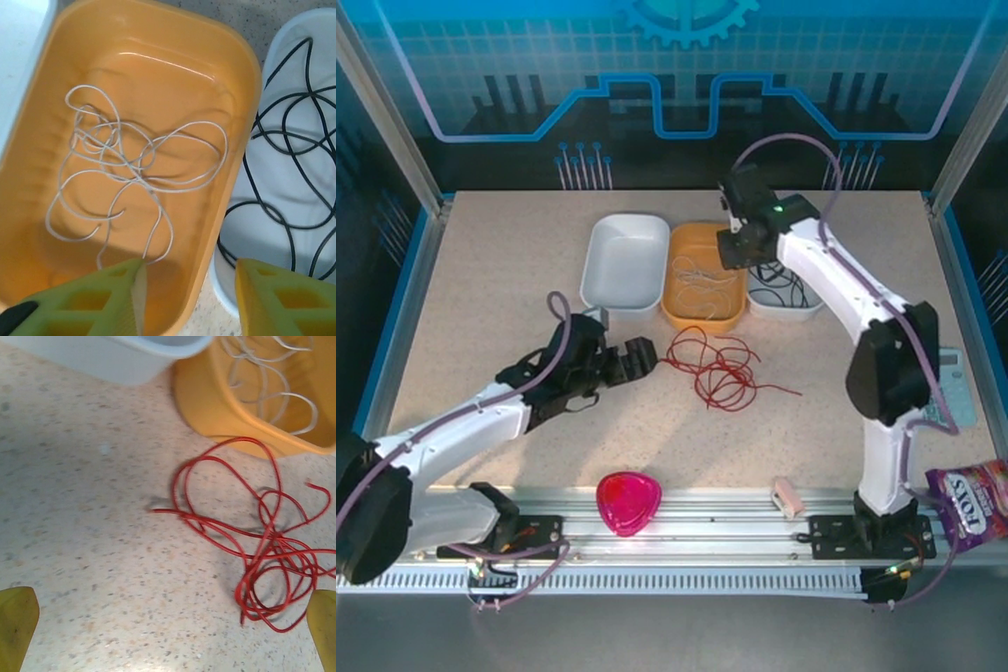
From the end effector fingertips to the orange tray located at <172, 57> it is 210 millimetres.
